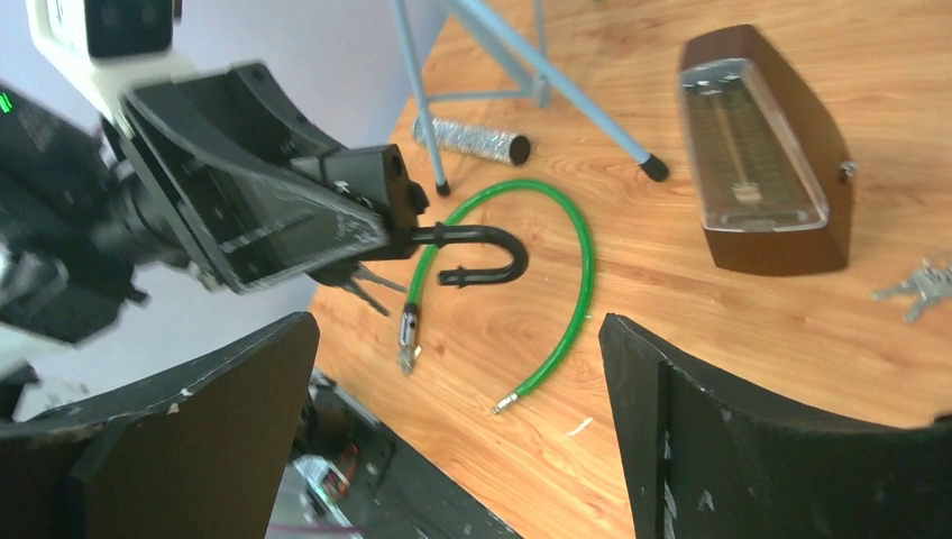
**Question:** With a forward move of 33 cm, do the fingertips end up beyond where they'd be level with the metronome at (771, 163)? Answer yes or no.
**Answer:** Yes.

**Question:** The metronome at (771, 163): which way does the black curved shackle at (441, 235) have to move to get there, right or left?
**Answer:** right

